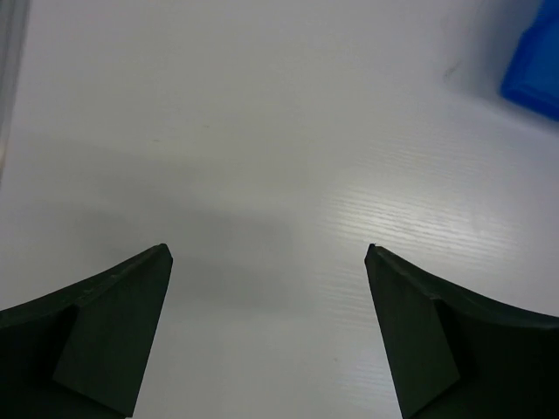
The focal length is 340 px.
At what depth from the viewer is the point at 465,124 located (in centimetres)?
27.6

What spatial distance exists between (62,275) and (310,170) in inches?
8.63

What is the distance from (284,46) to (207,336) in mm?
243

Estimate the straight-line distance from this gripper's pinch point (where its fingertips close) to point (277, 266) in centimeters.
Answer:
13.0

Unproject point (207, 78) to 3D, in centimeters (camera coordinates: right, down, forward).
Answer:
(-6.1, -10.7, 27.6)

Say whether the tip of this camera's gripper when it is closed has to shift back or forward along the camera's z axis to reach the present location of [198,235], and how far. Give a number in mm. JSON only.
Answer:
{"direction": "forward", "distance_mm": 127}

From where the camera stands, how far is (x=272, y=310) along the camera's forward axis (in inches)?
10.90

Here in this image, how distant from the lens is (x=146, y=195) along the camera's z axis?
27.6 cm

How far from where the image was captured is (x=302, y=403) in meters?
0.277

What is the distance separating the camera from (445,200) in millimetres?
277

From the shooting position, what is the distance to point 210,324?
0.908 feet

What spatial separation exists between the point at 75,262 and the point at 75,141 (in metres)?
0.098

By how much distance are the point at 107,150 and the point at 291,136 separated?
0.149 m

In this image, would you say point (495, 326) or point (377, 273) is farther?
point (377, 273)

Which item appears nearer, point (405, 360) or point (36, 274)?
point (405, 360)

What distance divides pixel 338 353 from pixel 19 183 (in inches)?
11.59

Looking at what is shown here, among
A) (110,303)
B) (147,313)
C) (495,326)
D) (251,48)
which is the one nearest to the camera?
(495,326)

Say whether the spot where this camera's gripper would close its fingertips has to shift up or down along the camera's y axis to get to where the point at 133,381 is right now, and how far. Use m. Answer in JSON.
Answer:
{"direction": "down", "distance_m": 0.038}

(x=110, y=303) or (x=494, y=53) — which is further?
(x=494, y=53)

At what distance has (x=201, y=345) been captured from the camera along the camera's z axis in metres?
0.277

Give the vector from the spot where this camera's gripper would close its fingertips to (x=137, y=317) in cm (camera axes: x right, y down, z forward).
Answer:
(-4.3, 1.8, -3.4)

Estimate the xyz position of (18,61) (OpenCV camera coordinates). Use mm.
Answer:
(-214, -120, 275)

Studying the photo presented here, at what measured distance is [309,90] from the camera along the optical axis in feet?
0.907

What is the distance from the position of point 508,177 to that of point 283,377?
246 millimetres

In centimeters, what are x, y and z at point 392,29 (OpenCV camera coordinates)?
(8.9, -14.7, 27.6)

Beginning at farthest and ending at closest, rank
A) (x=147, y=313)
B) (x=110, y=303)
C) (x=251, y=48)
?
(x=251, y=48), (x=147, y=313), (x=110, y=303)

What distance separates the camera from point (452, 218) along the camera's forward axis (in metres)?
0.277
